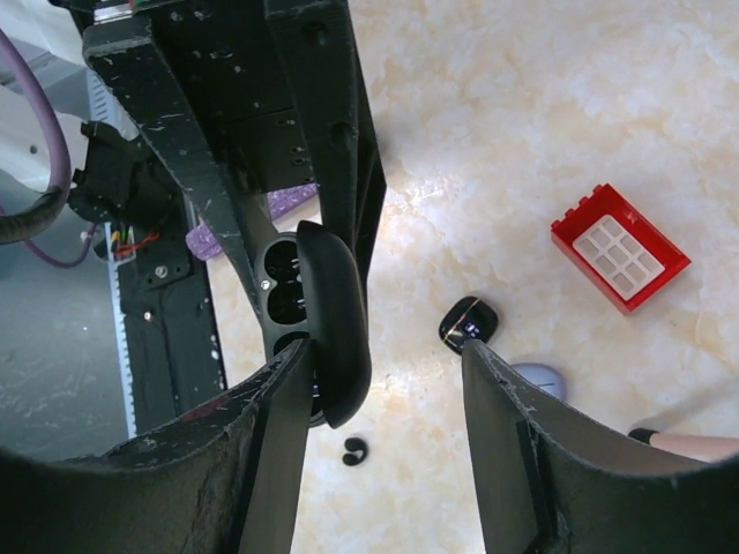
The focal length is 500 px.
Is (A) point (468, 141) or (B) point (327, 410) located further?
(A) point (468, 141)

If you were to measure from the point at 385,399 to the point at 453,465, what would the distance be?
8.8 cm

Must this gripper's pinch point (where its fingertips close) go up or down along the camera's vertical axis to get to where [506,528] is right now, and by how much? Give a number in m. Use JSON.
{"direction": "down", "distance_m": 0.023}

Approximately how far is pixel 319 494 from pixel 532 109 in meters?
0.438

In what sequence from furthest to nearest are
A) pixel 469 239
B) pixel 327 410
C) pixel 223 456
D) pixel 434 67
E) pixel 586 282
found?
pixel 434 67, pixel 469 239, pixel 586 282, pixel 327 410, pixel 223 456

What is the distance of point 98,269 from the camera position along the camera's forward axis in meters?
0.636

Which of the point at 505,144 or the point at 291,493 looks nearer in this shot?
the point at 291,493

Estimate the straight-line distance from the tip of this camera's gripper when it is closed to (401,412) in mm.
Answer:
349

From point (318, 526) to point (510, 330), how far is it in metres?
0.266

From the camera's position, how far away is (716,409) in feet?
1.280

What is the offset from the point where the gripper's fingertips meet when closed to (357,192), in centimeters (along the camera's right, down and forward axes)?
(-1.0, -5.4, 4.1)

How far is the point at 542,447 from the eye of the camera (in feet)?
0.234

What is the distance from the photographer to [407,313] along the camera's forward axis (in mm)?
496

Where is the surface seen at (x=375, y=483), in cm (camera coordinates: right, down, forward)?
(0.7, 19.7, 47.5)

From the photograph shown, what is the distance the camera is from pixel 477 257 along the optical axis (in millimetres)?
482

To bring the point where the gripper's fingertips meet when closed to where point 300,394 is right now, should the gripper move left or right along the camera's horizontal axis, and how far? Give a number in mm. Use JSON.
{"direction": "left", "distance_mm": 22}

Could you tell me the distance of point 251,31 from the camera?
151 millimetres

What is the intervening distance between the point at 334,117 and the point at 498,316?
34.5 cm

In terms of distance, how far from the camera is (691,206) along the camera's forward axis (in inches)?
16.75

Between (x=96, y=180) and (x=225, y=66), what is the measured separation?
1.298ft

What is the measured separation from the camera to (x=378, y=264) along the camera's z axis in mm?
516

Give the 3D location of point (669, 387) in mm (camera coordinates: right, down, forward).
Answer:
(255, 94, 405)

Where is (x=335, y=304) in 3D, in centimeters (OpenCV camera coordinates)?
(-1.0, 0.8, 14.9)

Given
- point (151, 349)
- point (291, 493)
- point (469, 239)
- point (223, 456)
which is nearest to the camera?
point (223, 456)

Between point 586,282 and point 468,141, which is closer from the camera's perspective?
point 586,282

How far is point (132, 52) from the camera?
0.140 meters

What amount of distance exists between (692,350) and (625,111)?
0.230 metres
